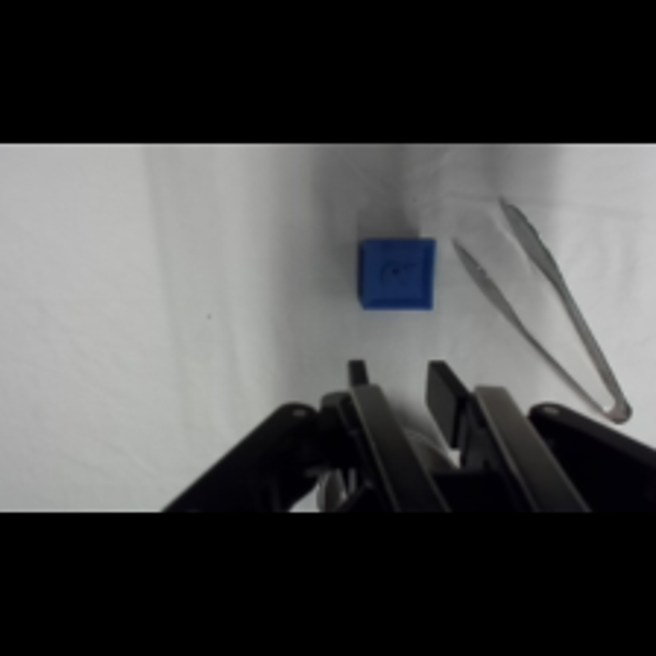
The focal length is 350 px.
Depth reading at the spot at x=86, y=349?
around 13.7 inches

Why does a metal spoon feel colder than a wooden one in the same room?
Metal conducts heat away from your hand faster than wood does.

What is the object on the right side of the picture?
It is a pair of metal tongs.

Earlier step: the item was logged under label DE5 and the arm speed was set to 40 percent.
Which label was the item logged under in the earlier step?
Label DE5

Tell me how far into the scene the spot at x=461, y=329 sits, measured from the camera.
around 13.3 inches

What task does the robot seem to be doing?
Reaching to pick something up

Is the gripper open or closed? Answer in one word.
Open

Determine whether the blue cube near x=396, y=273 is positioned at a distance of less than 20 inches from the camera. Answer yes or no.
yes

